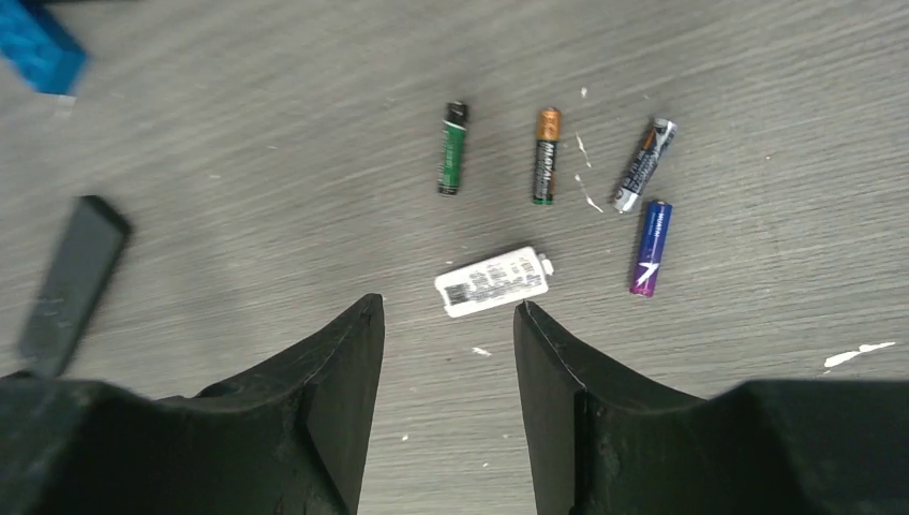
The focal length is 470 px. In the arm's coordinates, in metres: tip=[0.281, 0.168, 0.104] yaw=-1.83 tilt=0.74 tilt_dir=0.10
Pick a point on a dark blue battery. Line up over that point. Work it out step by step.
Dark blue battery: pixel (649, 263)
Spot straight below the gripper: (503, 262)
Gap right in the picture ~ 0.066 m
Gap up in the picture ~ 0.003 m
Picture right, in the arm's axes = (cos(yaw), sin(yaw)) = (cos(-1.83), sin(-1.83)) = (-0.256, -0.967)
Picture up, in the arm's axes = (-sin(yaw), cos(yaw)) = (0.967, -0.256)
Move = gap right * picture right + gap up * picture up = 0.066 * (-0.256, -0.967) + 0.003 * (0.967, -0.256) = (-0.014, -0.065) m
Goal = tip + move = (0.281, 0.168) + (-0.014, -0.065) = (0.267, 0.103) m
Length of the move = sqrt((-0.014)**2 + (-0.065)**2) = 0.066 m
Already lined up (within 0.02 m)? 0.066 >= 0.02, so no
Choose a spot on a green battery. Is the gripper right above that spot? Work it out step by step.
Green battery: pixel (456, 109)
Spot straight below the gripper: (503, 262)
Gap right in the picture ~ -0.023 m
Gap up in the picture ~ 0.071 m
Picture right, in the arm's axes = (cos(yaw), sin(yaw)) = (cos(-1.83), sin(-1.83)) = (-0.256, -0.967)
Picture up, in the arm's axes = (-sin(yaw), cos(yaw)) = (0.967, -0.256)
Move = gap right * picture right + gap up * picture up = -0.023 * (-0.256, -0.967) + 0.071 * (0.967, -0.256) = (0.075, 0.004) m
Goal = tip + move = (0.281, 0.168) + (0.075, 0.004) = (0.356, 0.172) m
Length of the move = sqrt(0.075**2 + 0.004**2) = 0.075 m
Lined up (within 0.02 m)? 0.075 >= 0.02, so no
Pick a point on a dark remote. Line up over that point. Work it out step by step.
Dark remote: pixel (95, 235)
Spot straight below the gripper: (503, 262)
Gap right in the picture ~ -0.255 m
Gap up in the picture ~ 0.004 m
Picture right, in the arm's axes = (cos(yaw), sin(yaw)) = (cos(-1.83), sin(-1.83)) = (-0.256, -0.967)
Picture up, in the arm's axes = (-sin(yaw), cos(yaw)) = (0.967, -0.256)
Move = gap right * picture right + gap up * picture up = -0.255 * (-0.256, -0.967) + 0.004 * (0.967, -0.256) = (0.069, 0.246) m
Goal = tip + move = (0.281, 0.168) + (0.069, 0.246) = (0.350, 0.414) m
Length of the move = sqrt(0.069**2 + 0.246**2) = 0.255 m
Already lined up (within 0.02 m)? 0.255 >= 0.02, so no
